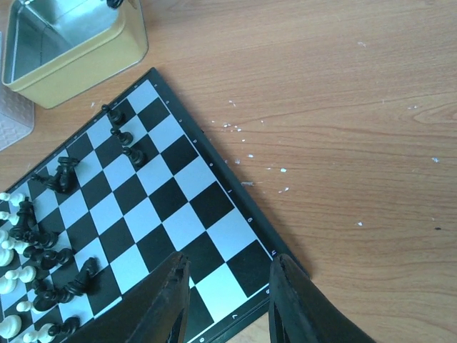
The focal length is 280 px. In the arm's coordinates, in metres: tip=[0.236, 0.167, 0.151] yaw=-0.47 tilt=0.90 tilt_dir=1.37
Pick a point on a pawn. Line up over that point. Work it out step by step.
Pawn: at (11, 321)
Going straight down, the gripper lands at: (292, 273)
Gap right in the image ≈ -0.261 m
Gap up in the image ≈ -0.042 m
Image right, in the arm's axes = (cos(yaw), sin(yaw)) = (cos(-0.47), sin(-0.47)) = (0.892, -0.453)
Image up, in the arm's axes = (-sin(yaw), cos(yaw)) = (0.453, 0.892)
Move = gap right * image right + gap up * image up = -0.261 * (0.892, -0.453) + (-0.042) * (0.453, 0.892) = (-0.252, 0.081) m
Target = tip + move = (0.236, 0.167) + (-0.252, 0.081) = (-0.016, 0.248) m
Distance to move = sqrt((-0.252)^2 + 0.081^2) = 0.265 m
Lined up before moving (within 0.02 m)? 0.265 >= 0.02, so no
